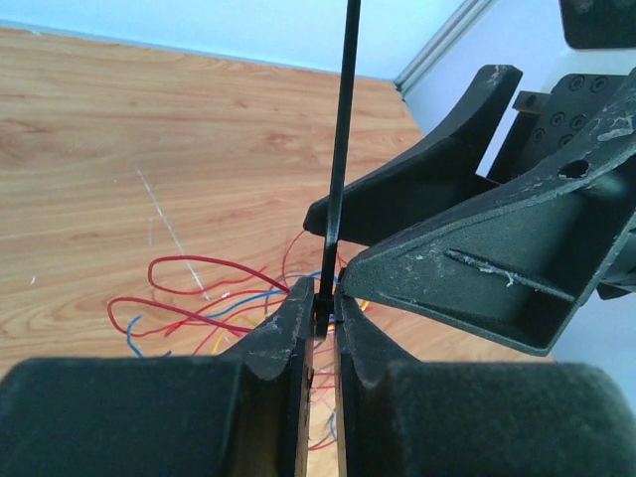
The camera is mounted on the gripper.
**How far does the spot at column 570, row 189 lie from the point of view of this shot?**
The depth is 118 mm.

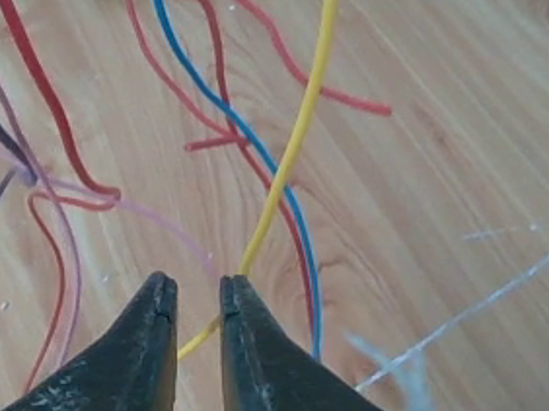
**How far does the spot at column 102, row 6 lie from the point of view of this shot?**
The depth is 384 mm.

